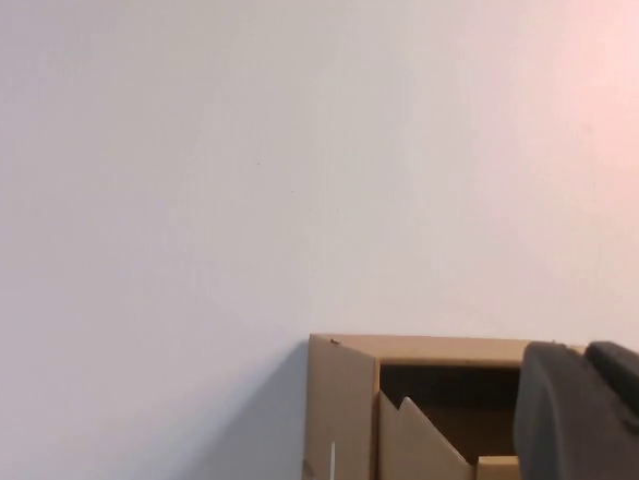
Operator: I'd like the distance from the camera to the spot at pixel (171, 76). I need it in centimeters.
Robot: 41.6
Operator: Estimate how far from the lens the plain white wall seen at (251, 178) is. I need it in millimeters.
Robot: 416
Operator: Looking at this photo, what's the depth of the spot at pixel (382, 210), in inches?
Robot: 16.8
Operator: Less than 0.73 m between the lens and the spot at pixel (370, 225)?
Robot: Yes
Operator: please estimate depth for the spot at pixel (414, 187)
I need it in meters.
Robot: 0.432
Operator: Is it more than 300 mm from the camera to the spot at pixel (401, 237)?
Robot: Yes
